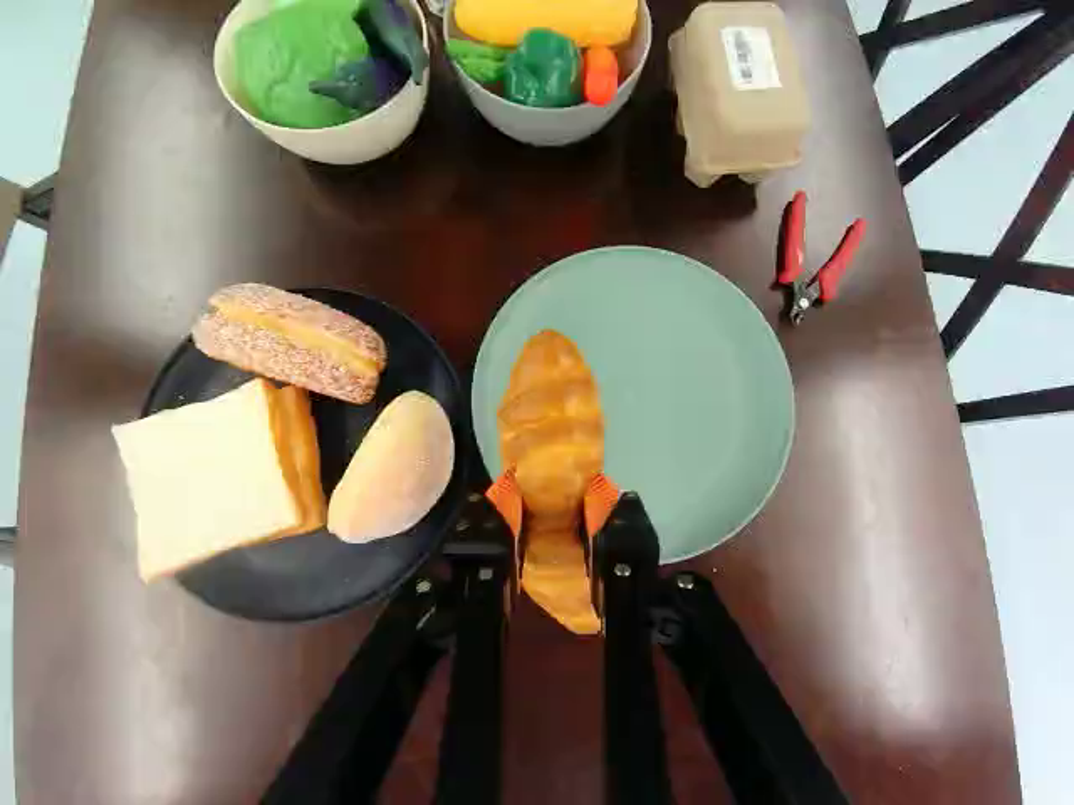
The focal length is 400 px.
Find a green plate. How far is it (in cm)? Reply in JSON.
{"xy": [705, 411], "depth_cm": 33.3}
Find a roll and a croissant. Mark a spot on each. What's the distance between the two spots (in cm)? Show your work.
Roll: pixel (395, 468), depth ≈ 26.9 cm
Croissant: pixel (554, 411), depth ≈ 17.1 cm
Gap in the image plane ≈ 11.2 cm
Depth gap = 26.9 - 17.1 = 9.8 cm
Distance = √(gap in the image plane² + depth gap²) = √(11.2² + 9.8²) = 14.9 cm
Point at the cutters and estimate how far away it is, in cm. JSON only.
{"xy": [791, 247], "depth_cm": 35.4}
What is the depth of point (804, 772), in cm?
7.7
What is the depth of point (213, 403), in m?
0.285
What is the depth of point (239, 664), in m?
0.295
